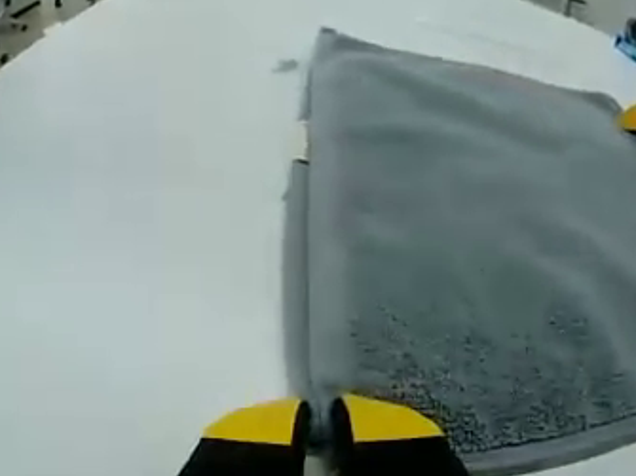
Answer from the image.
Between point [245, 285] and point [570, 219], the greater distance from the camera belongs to point [570, 219].
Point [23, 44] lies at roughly 217.1 centimetres from the camera.
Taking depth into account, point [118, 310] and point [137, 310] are 0.8 centimetres apart.
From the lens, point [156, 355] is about 13.3 centimetres away.
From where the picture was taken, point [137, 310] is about 14.4 centimetres away.
